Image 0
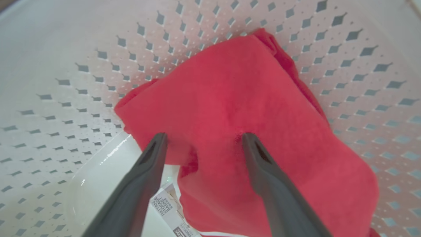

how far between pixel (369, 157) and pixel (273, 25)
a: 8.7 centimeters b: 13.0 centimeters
b
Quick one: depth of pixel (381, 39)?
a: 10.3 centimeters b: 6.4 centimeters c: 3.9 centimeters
a
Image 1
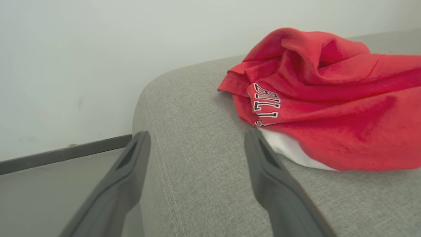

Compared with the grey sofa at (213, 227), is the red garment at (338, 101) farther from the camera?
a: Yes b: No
a
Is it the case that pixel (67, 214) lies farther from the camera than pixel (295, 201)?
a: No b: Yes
b
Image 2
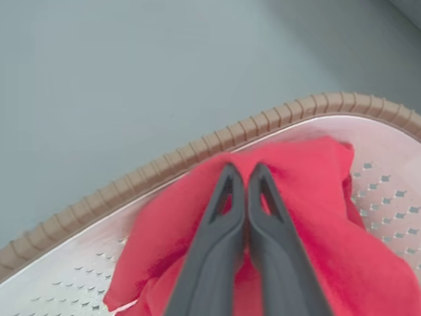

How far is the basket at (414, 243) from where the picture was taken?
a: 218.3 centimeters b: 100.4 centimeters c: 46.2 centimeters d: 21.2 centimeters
d
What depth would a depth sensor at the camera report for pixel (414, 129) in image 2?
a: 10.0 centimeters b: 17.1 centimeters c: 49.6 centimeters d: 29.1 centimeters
b
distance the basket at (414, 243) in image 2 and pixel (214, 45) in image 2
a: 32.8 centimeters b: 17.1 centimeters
a
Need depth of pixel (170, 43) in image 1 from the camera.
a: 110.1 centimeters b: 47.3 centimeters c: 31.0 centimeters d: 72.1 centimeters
d
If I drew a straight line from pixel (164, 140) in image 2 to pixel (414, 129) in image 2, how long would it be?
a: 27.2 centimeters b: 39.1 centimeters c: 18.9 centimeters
a
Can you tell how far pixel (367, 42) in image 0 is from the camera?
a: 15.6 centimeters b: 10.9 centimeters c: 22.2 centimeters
b
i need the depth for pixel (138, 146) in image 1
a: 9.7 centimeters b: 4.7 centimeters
a
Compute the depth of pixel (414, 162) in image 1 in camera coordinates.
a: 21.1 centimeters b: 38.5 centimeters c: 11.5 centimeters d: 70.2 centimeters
a
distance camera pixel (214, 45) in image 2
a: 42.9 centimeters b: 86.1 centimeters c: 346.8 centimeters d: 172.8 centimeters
a
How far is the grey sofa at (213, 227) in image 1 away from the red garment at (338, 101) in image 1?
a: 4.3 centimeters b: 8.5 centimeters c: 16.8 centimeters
c
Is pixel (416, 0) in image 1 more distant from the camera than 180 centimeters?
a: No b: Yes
a
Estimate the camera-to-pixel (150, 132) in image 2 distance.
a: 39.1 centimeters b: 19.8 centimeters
a
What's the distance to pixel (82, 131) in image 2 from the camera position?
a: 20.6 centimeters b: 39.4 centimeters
b
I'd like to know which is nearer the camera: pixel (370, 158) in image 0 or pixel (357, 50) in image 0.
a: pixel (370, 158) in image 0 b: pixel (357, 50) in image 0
b
